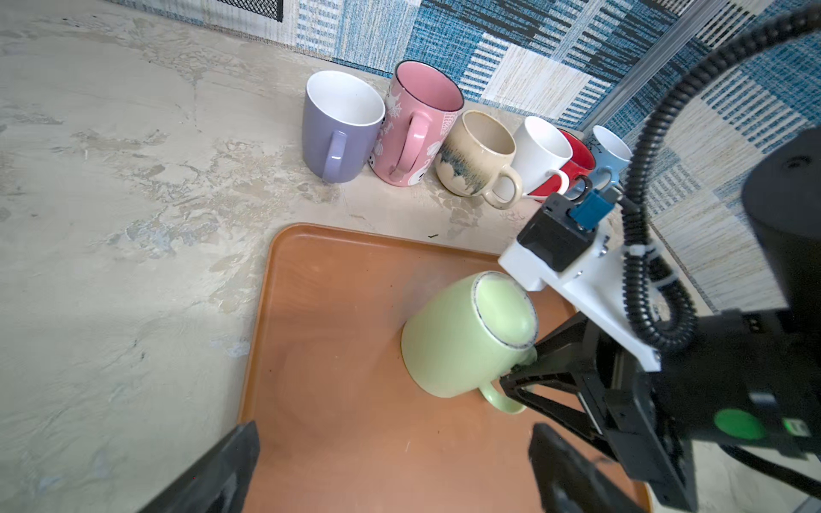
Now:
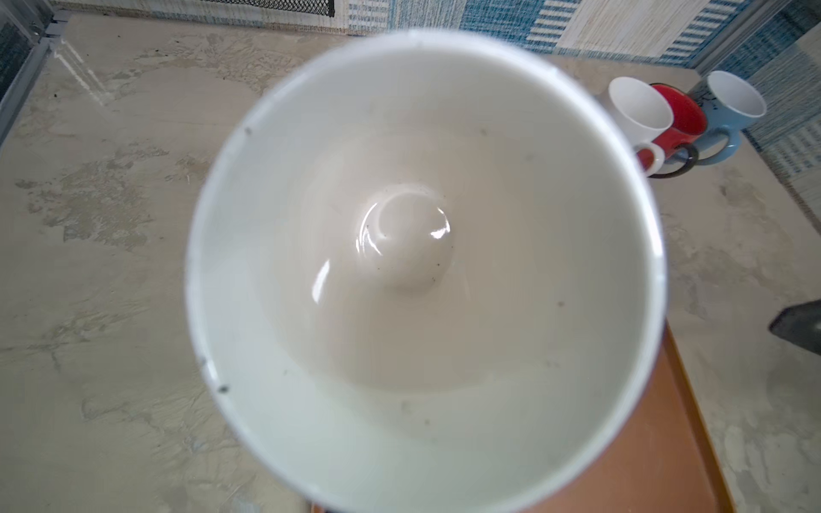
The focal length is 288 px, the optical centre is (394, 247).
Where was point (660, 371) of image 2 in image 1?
hidden
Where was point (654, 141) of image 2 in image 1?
[561, 169]
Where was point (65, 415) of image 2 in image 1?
out of view
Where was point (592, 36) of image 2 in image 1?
[508, 94]
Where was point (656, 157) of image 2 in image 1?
[563, 182]
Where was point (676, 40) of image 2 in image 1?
[568, 108]
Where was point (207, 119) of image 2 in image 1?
[122, 97]
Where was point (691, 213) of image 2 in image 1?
hidden
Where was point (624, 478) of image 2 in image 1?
hidden
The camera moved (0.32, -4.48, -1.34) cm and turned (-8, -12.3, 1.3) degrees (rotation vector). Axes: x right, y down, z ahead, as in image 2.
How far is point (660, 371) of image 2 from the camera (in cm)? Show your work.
Same point in image 1: hidden, so can't triangulate
Depth by eye: about 31.6 cm
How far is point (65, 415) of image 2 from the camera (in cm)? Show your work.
Same point in image 1: out of view, so can't triangulate
Depth by eye: about 22.6 cm
